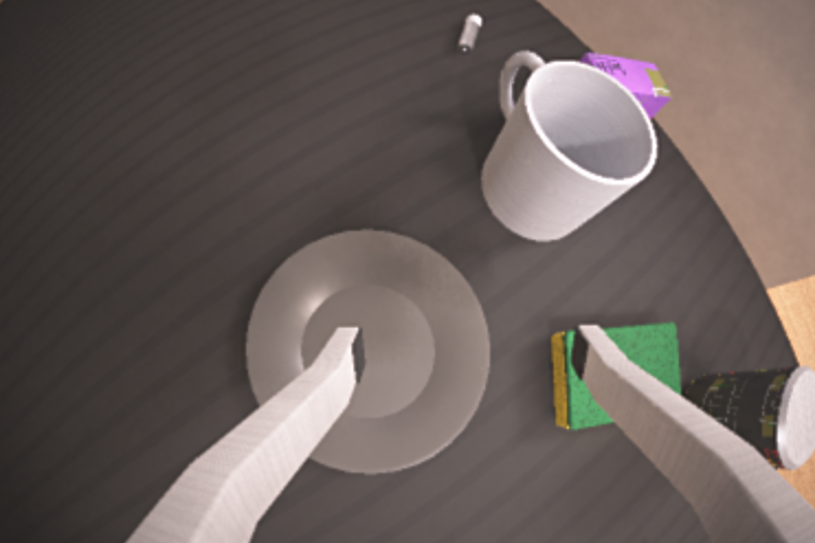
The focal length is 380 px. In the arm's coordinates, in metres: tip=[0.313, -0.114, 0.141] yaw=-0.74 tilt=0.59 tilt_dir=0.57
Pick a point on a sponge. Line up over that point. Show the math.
Sponge: at (638, 346)
Where the gripper would land: (436, 354)
Error right in the picture: about 0.142 m
Error up in the picture: about 0.001 m
Picture right, in the arm's axes = (cos(yaw), sin(yaw)) = (cos(-0.74), sin(-0.74)) = (0.738, -0.674)
Picture up, in the arm's axes = (-sin(yaw), cos(yaw)) = (0.674, 0.738)
Move = error right * picture right + error up * picture up = 0.142 * (0.738, -0.674) + 0.001 * (0.674, 0.738) = (0.105, -0.095) m
New position = tip + move = (0.313, -0.114) + (0.105, -0.095) = (0.418, -0.209) m
Distance to move = sqrt(0.105^2 + (-0.095)^2) = 0.142 m
Lined up to begin with (within 0.02 m)? 0.142 >= 0.02, so no
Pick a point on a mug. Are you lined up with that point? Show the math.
Mug: at (581, 133)
Where the gripper would land: (436, 354)
Error right in the picture: about 0.104 m
Error up in the picture: about 0.159 m
Picture right, in the arm's axes = (cos(yaw), sin(yaw)) = (cos(-0.74), sin(-0.74)) = (0.738, -0.674)
Picture up, in the arm's axes = (-sin(yaw), cos(yaw)) = (0.674, 0.738)
Move = error right * picture right + error up * picture up = 0.104 * (0.738, -0.674) + 0.159 * (0.674, 0.738) = (0.184, 0.047) m
New position = tip + move = (0.313, -0.114) + (0.184, 0.047) = (0.497, -0.067) m
Distance to move = sqrt(0.184^2 + 0.047^2) = 0.190 m
Lined up (within 0.02 m)? 0.190 >= 0.02, so no
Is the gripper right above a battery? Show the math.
Battery: at (469, 34)
Where the gripper would land: (436, 354)
Error right in the picture: about 0.026 m
Error up in the picture: about 0.277 m
Picture right, in the arm's axes = (cos(yaw), sin(yaw)) = (cos(-0.74), sin(-0.74)) = (0.738, -0.674)
Picture up, in the arm's axes = (-sin(yaw), cos(yaw)) = (0.674, 0.738)
Move = error right * picture right + error up * picture up = 0.026 * (0.738, -0.674) + 0.277 * (0.674, 0.738) = (0.206, 0.187) m
New position = tip + move = (0.313, -0.114) + (0.206, 0.187) = (0.519, 0.073) m
Distance to move = sqrt(0.206^2 + 0.187^2) = 0.278 m
Lined up (within 0.02 m)? 0.278 >= 0.02, so no
